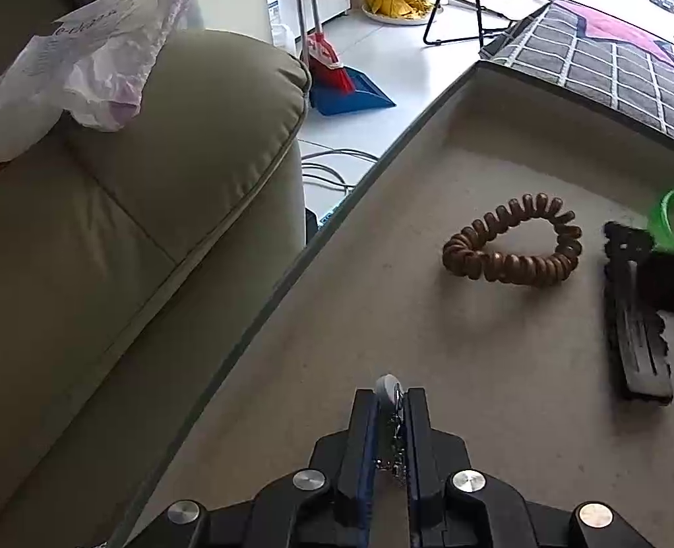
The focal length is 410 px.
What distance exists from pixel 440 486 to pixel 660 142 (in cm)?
20.8

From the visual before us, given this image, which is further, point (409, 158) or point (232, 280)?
point (232, 280)

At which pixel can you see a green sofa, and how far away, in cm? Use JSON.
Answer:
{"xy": [92, 242], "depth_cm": 31.7}

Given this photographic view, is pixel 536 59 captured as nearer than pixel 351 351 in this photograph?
No

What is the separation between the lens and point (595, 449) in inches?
4.28

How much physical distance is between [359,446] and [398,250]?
0.288 feet

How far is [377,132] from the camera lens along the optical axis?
1100mm

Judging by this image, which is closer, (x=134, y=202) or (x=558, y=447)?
(x=558, y=447)

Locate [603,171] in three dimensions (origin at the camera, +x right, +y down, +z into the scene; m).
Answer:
(0.139, -0.057, 0.178)

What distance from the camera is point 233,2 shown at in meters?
0.78

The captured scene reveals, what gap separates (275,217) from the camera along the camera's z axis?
44.4 centimetres

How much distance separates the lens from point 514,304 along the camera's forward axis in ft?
0.47

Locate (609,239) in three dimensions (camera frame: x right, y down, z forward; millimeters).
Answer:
(117, -17, 148)

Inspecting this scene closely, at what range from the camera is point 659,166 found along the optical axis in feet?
0.53

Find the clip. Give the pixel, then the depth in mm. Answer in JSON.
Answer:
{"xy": [636, 334], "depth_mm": 121}

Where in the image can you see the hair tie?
(511, 248)

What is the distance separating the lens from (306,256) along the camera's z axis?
0.13 m

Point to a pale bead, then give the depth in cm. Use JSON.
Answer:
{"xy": [389, 390], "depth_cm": 11.8}

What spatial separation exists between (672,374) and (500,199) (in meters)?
0.11

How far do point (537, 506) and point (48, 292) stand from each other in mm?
383

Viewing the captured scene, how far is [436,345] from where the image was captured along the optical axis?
13.7 cm
